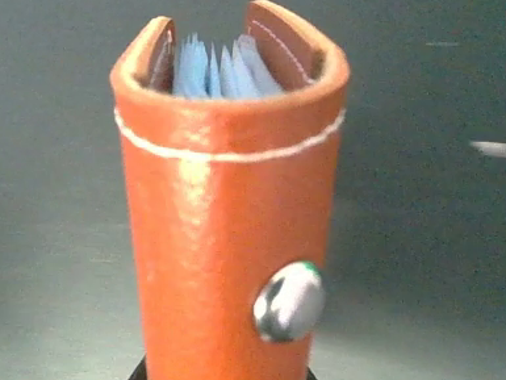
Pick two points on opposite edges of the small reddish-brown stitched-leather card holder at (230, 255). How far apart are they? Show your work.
Real span: about 2.0 cm
Edges: (134, 252), (325, 252)
Span in pixels = 325 - 134 = 191 px
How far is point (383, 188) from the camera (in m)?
0.164
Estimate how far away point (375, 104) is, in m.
0.167
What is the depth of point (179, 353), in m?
0.054
